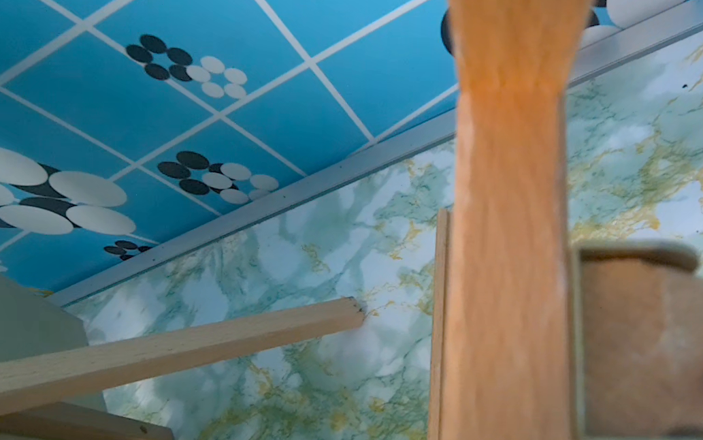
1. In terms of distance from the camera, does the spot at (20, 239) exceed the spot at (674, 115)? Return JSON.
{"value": true}
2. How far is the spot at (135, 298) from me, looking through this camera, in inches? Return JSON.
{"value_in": 20.6}
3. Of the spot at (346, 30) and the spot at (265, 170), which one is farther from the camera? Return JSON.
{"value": "spot at (265, 170)"}
